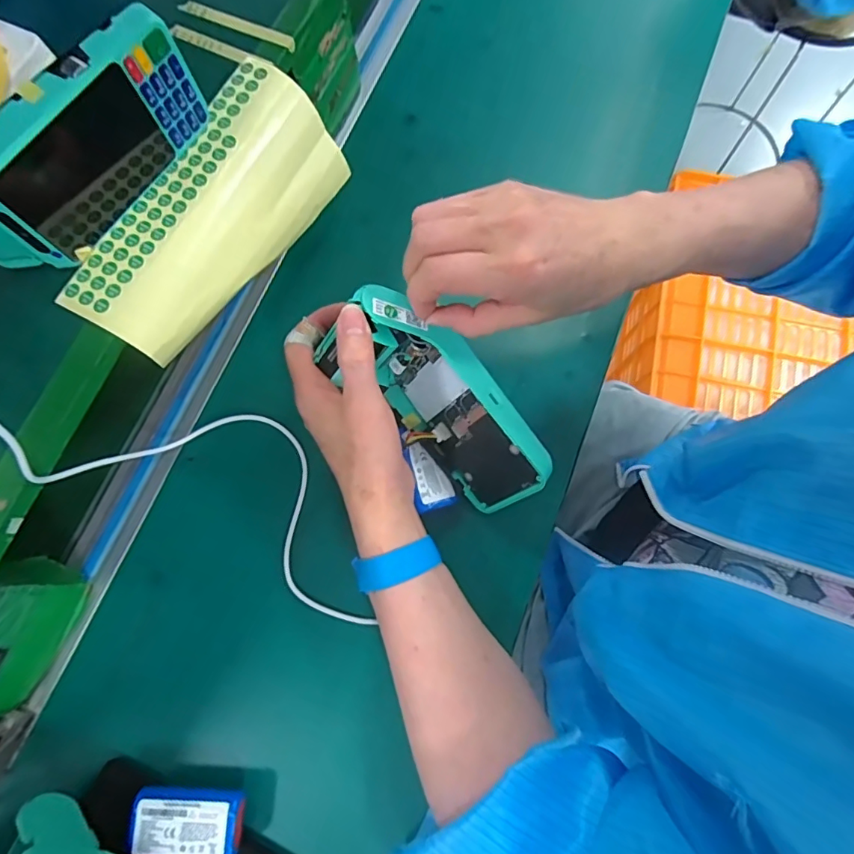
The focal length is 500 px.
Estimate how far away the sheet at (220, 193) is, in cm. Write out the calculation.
Endpoints: (308, 97), (116, 336)
True size ≈ 22.7 cm
Apparent size = √((308 − 116)² + (336 − 97)²) = 307 px
Depth = focal length × true size / apparent size = 500 × 22.7 / 307 = 37.0 cm
